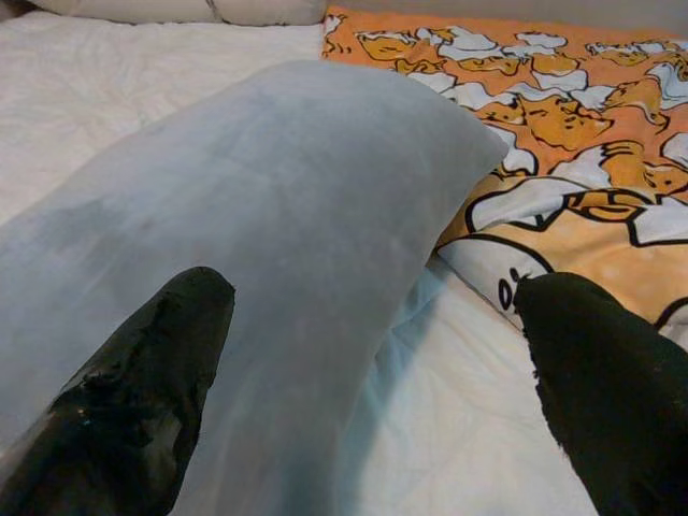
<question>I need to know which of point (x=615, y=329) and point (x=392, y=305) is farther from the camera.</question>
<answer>point (x=392, y=305)</answer>
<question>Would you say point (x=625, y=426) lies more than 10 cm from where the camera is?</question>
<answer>no</answer>
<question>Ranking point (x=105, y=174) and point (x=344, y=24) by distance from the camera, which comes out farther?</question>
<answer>point (x=344, y=24)</answer>
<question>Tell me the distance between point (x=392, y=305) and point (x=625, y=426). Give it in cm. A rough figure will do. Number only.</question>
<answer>18</answer>
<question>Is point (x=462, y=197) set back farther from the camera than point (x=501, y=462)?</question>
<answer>yes</answer>
